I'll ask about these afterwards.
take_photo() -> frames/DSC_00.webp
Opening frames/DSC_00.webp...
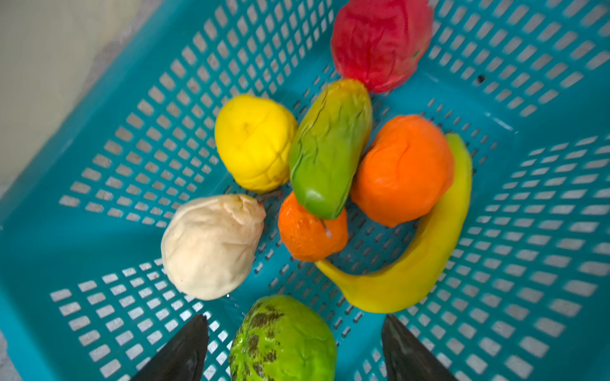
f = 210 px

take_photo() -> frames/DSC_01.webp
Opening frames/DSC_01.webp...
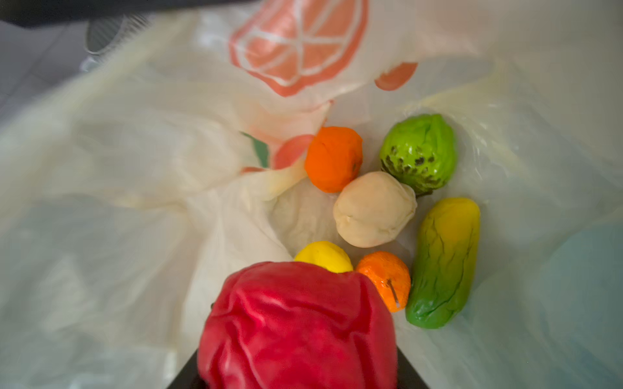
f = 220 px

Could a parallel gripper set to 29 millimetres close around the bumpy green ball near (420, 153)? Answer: no
